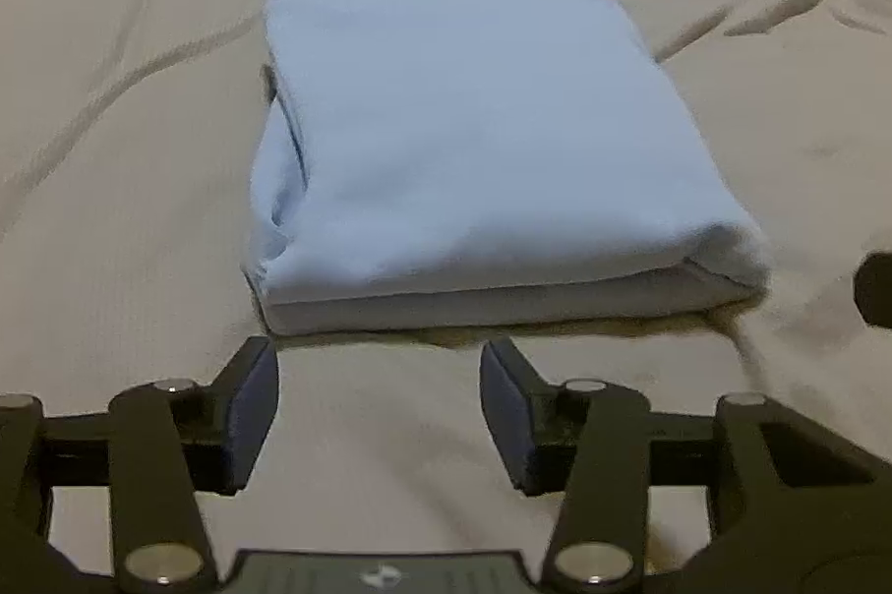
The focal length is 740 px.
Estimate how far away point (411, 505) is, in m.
0.245
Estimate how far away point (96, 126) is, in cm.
41.4
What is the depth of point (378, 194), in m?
0.311
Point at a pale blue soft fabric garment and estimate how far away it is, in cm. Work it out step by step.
Location: (478, 149)
Edge pixels: (255, 160), (701, 139)
Size in the image = √((701 - 255)² + (160 - 139)²) = 446 px
Physical size ≈ 21.4 cm
Distance from the camera = focal length × physical size / size in the image = 740 × 21.4 / 446 = 35.5 cm
